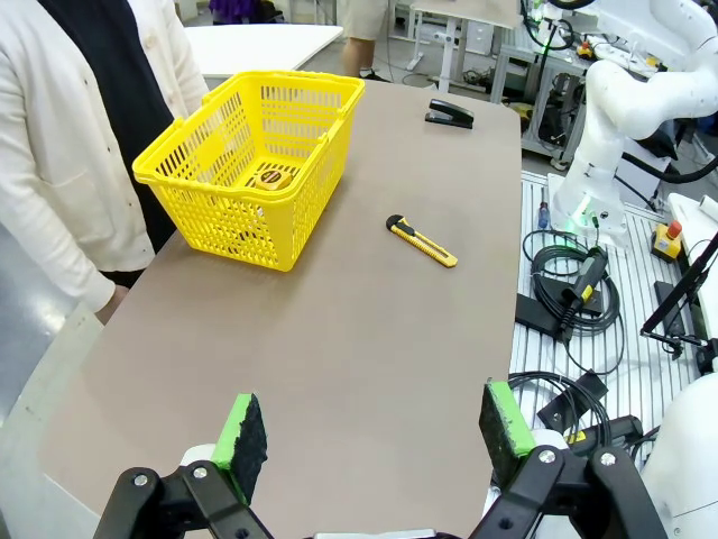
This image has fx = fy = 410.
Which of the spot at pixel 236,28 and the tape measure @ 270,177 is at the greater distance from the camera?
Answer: spot at pixel 236,28
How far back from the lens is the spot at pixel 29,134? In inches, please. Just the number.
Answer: 17.9
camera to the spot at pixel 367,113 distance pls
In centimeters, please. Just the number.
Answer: 95.4
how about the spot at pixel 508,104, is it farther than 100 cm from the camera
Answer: Yes.
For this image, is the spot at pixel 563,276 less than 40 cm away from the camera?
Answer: No.
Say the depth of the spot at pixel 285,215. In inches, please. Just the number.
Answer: 19.6
